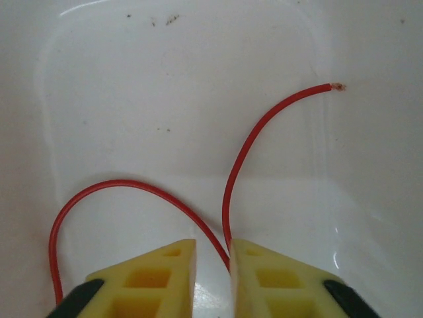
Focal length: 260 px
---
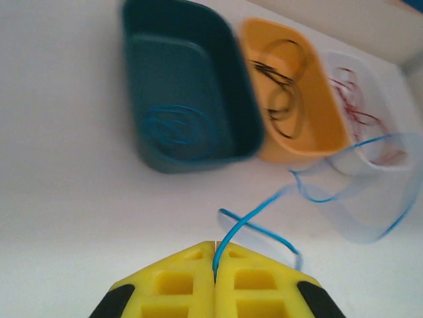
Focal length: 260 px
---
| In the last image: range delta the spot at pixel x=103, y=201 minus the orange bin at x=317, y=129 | -17.1 centimetres |
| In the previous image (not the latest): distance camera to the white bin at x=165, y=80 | 11.1 centimetres |
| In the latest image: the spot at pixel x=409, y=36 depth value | 68.9 centimetres |
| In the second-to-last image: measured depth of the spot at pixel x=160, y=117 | 11.4 centimetres |
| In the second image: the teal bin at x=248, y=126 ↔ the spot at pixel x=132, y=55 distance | 19.0 centimetres |
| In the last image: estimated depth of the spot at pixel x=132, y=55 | 36.4 centimetres |
